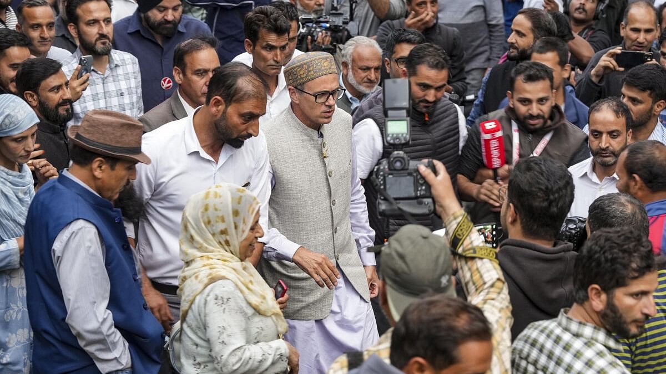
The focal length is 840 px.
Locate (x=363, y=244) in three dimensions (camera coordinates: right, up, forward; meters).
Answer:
(0.19, -0.35, 5.14)

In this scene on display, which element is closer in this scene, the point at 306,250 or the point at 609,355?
the point at 609,355

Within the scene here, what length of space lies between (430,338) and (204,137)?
224cm

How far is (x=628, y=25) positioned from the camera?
7223 millimetres

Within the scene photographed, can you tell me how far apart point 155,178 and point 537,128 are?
99.1 inches

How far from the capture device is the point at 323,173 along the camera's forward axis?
4.69 m

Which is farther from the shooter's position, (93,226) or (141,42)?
(141,42)

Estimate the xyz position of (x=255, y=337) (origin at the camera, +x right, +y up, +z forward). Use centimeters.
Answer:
(-32, -63, 347)

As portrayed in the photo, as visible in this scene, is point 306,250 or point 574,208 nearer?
point 306,250

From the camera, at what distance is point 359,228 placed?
5141mm

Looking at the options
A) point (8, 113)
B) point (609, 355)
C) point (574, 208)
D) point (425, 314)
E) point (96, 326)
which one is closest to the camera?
point (425, 314)

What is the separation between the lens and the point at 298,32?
23.6 ft

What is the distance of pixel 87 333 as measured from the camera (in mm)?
3523

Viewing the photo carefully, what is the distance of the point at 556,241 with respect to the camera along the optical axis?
3666 mm

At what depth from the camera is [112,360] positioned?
12.0 feet

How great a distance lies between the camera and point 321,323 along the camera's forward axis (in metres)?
4.77

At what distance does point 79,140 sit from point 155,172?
613 millimetres

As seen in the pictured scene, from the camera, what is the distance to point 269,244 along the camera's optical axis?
443 cm

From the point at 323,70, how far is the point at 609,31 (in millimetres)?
4873

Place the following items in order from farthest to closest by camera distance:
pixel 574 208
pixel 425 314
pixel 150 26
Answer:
pixel 150 26, pixel 574 208, pixel 425 314

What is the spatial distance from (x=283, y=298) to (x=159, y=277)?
71 cm

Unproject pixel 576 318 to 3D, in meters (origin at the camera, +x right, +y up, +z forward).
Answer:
(0.90, -0.49, 3.10)

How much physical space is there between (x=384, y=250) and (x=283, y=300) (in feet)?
4.62
